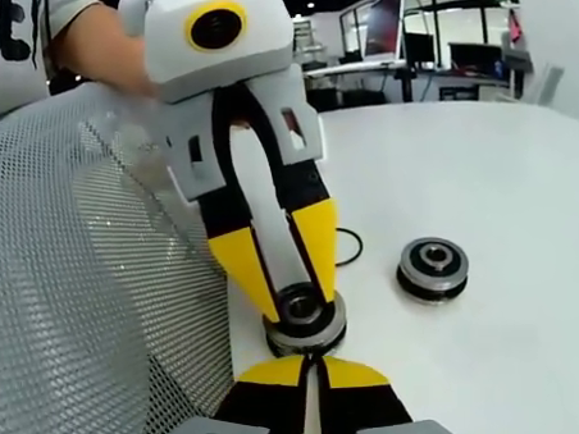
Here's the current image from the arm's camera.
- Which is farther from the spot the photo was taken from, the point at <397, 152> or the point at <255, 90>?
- The point at <397, 152>
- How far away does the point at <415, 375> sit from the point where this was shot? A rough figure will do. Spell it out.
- Four inches
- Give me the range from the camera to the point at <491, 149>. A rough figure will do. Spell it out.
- Twelve inches
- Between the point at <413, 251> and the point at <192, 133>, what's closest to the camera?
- The point at <192, 133>
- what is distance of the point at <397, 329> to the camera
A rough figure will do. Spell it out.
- Five inches
